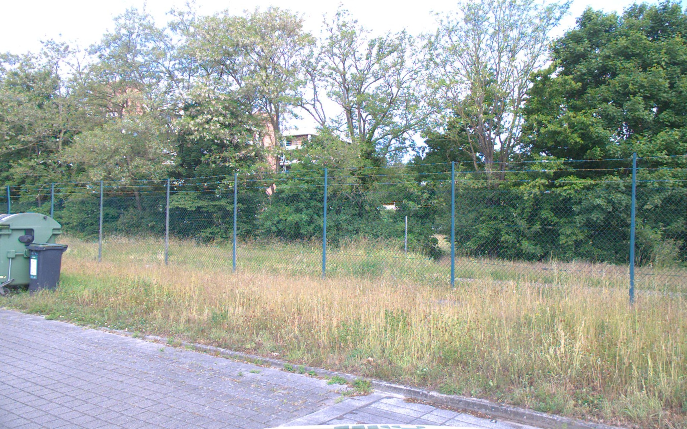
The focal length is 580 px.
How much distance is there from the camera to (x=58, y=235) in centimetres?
1049

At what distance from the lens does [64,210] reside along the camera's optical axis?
44.8 meters

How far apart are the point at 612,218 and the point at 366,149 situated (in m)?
12.7

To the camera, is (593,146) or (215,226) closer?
(593,146)

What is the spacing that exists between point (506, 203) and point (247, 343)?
1937 cm

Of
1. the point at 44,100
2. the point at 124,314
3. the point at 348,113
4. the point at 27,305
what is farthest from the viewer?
the point at 44,100

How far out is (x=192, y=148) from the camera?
1304 inches

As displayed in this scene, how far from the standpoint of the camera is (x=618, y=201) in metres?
19.1

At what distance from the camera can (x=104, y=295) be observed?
942cm

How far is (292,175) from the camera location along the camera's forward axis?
93.3 feet

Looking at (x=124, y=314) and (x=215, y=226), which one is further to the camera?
(x=215, y=226)

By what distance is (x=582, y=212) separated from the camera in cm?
1984

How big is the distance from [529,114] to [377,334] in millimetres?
18794

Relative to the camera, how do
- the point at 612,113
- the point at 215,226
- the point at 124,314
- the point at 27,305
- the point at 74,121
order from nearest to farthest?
the point at 124,314 < the point at 27,305 < the point at 612,113 < the point at 215,226 < the point at 74,121

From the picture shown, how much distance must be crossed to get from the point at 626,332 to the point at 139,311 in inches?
247

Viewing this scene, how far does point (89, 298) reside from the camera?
355 inches

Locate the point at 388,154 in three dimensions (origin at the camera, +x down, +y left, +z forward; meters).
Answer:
(-2.55, -1.87, 27.51)

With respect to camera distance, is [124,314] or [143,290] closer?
[124,314]

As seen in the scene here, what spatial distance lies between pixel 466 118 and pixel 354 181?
537cm

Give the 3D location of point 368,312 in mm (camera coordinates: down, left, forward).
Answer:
(1094, -219, 6506)

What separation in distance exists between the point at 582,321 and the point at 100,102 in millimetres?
38840

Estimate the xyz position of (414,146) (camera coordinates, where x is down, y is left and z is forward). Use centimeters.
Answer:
(-321, -340, 3005)

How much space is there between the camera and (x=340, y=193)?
28.6 m
